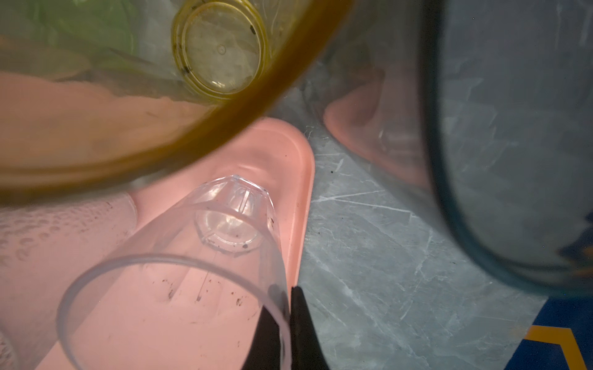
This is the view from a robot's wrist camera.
Input: What's the range from the camera to the surface at x=345, y=280?
A) 21 cm B) 10 cm
Output: A) 21 cm
Input: What's the range from the camera to the surface at x=352, y=285?
A) 22 cm B) 40 cm
Output: A) 22 cm
Input: What's the range from the camera to the surface at x=230, y=37?
A) 8 cm B) 4 cm C) 14 cm
Output: C) 14 cm
Input: What's the range from the camera to the surface at x=473, y=286?
A) 24 cm B) 82 cm C) 44 cm
Output: A) 24 cm
